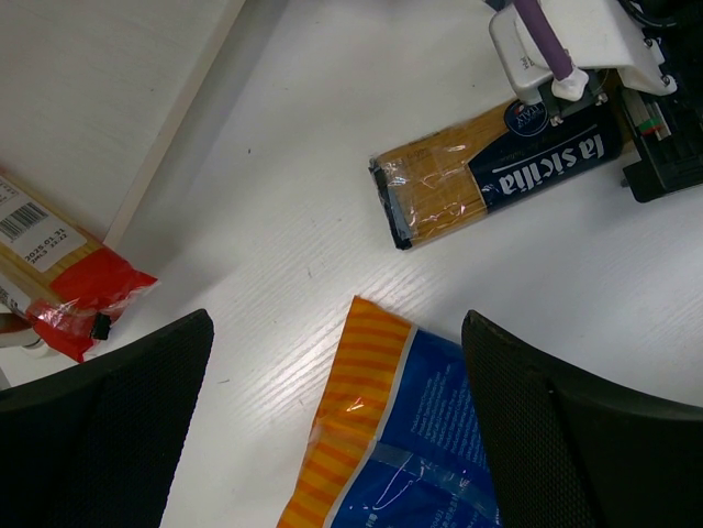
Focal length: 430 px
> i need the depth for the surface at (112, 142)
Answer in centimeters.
That's 31.9 centimeters.
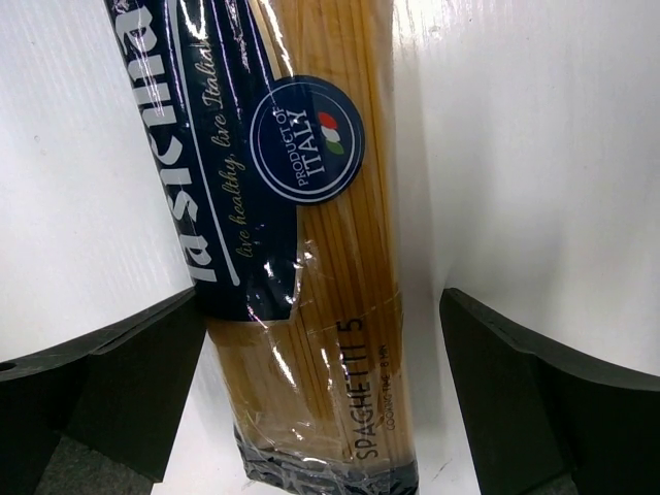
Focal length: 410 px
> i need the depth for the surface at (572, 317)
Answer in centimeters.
That's 14.7 centimeters.
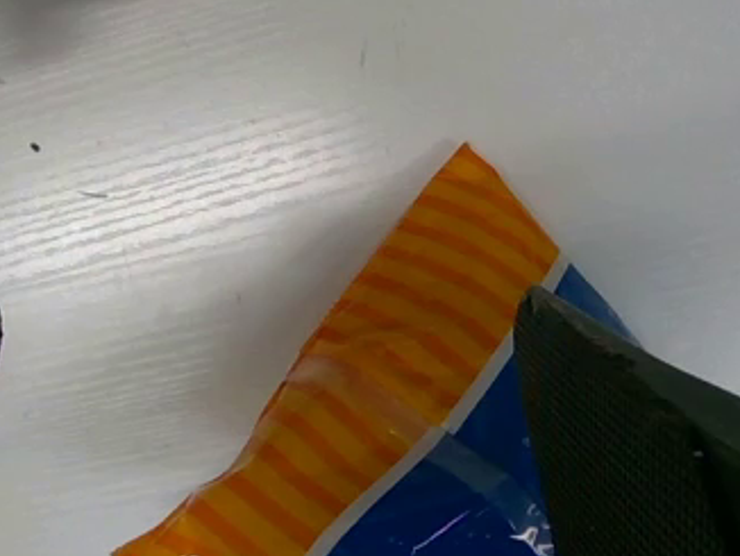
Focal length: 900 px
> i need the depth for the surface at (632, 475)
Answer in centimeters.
That's 10.1 centimeters.
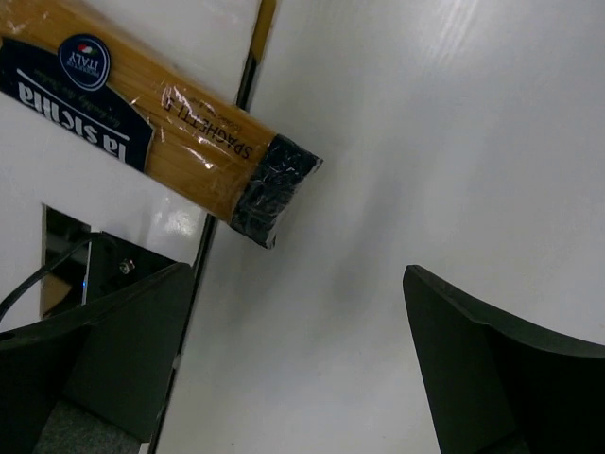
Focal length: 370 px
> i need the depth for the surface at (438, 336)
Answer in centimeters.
That's 10.8 centimeters.
